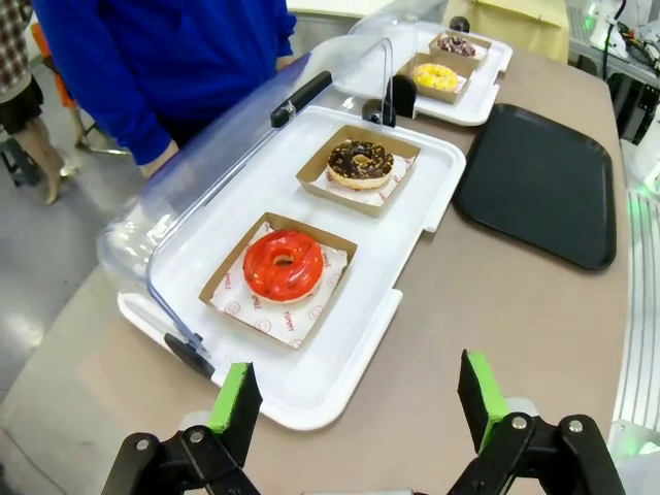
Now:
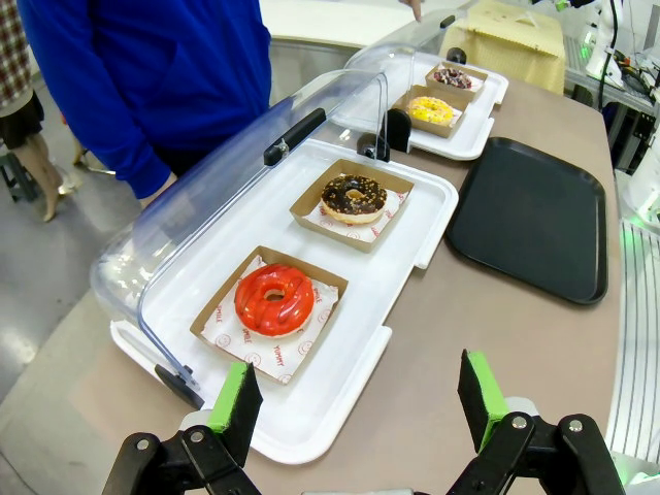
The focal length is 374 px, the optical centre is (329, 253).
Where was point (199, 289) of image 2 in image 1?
[207, 257]
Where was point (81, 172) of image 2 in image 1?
[83, 153]
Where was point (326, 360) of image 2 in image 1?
[336, 324]
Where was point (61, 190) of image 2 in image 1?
[63, 172]
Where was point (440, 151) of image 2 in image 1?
[447, 116]
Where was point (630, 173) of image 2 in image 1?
[636, 143]
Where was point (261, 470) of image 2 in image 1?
[272, 438]
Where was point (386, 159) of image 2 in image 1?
[392, 124]
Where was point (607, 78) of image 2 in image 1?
[612, 50]
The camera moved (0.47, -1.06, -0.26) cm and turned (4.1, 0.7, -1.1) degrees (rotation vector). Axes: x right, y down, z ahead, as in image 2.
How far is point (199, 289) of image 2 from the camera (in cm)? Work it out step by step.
Match in image 1: (207, 257)
Lens distortion: small
With the camera's turn undone = (207, 257) rotated by (-4.1, -0.7, 1.1) degrees = (201, 281)
Disparity in y = 281 - 289 = -8 px, too small to triangulate
Depth by eye ≈ 46.7 cm
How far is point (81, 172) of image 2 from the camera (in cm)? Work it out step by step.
Match in image 1: (83, 153)
Lens distortion: too large to triangulate
Depth by eye ≈ 235.4 cm
